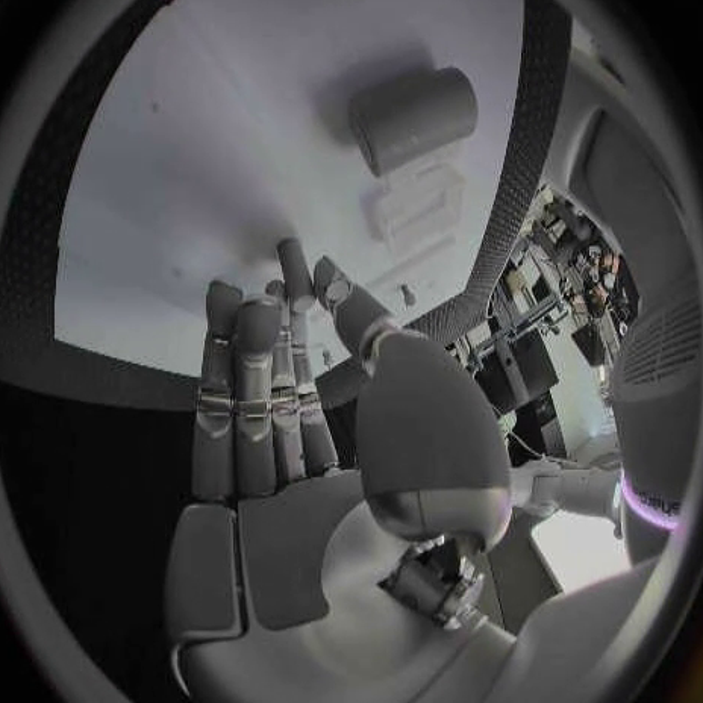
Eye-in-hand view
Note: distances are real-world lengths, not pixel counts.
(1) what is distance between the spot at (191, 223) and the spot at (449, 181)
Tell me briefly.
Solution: 17.7 cm or so.
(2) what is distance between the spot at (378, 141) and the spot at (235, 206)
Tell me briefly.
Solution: 7.6 cm or so.
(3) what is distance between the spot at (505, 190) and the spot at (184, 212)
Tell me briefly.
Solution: 28.8 cm or so.
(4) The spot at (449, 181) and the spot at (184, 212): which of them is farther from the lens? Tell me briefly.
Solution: The spot at (449, 181) lies farther out.
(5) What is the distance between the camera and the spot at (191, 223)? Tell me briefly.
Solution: About 7.9 cm.
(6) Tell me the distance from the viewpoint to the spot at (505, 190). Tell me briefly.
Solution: Around 16.3 cm.
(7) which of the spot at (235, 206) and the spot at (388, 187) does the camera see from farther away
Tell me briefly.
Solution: The spot at (388, 187) is further.
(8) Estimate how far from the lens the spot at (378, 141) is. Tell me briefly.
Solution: Maybe 7.0 cm.
